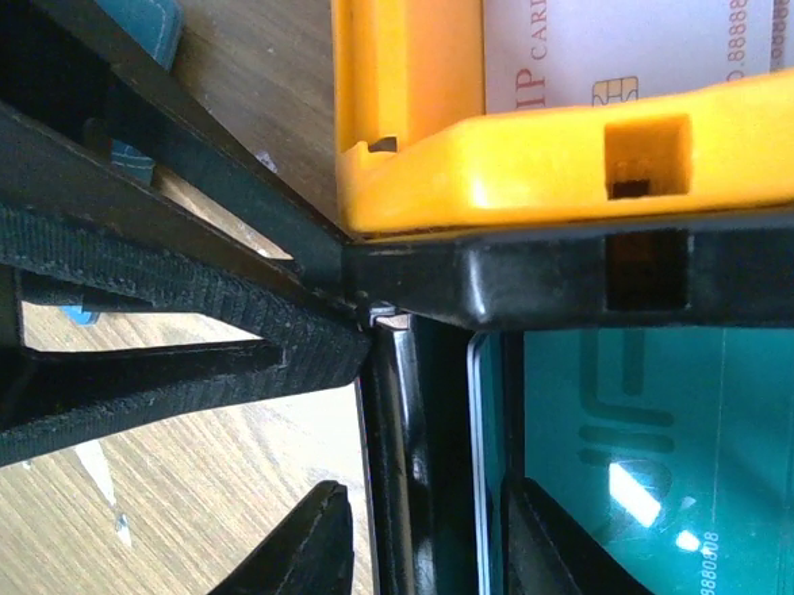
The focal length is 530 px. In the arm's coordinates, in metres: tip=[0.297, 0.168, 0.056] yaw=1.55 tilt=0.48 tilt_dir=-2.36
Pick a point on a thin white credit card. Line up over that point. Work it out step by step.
Thin white credit card: at (555, 53)
Going straight down, the gripper lands at: (426, 508)
Gap right in the picture ≈ 0.016 m
Gap up in the picture ≈ 0.087 m
Picture right, in the arm's axes = (cos(yaw), sin(yaw)) = (cos(1.55), sin(1.55)) = (0.021, 1.000)
Picture up, in the arm's axes = (-sin(yaw), cos(yaw)) = (-1.000, 0.021)
Move = gap right · picture right + gap up · picture up = 0.016 · (0.021, 1.000) + 0.087 · (-1.000, 0.021) = (-0.087, 0.018) m
Target = tip + move = (0.297, 0.168) + (-0.087, 0.018) = (0.210, 0.186) m
Length of the move = √((-0.087)² + 0.018²) = 0.089 m
Lined up to begin with (within 0.02 m)? 0.089 ≥ 0.02, so no
